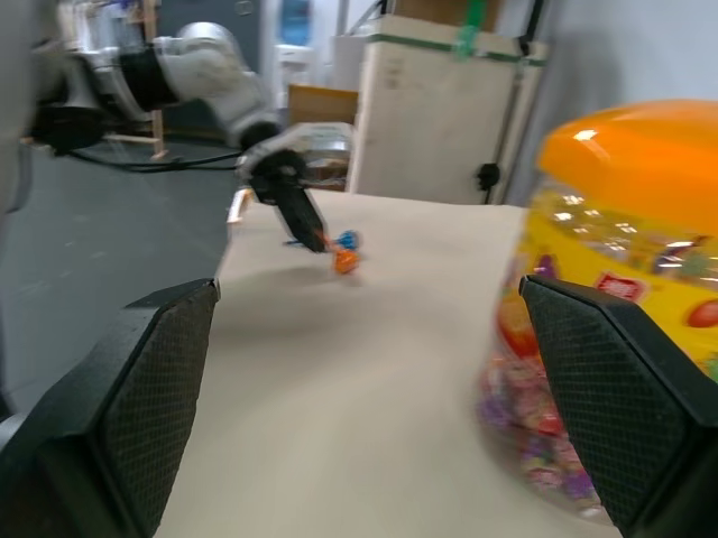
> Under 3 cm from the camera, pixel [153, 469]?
No.
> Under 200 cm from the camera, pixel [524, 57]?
Yes.
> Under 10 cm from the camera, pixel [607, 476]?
Yes.
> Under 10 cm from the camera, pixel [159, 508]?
Yes.
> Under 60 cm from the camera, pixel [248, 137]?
Yes.
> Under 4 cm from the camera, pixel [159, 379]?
No.
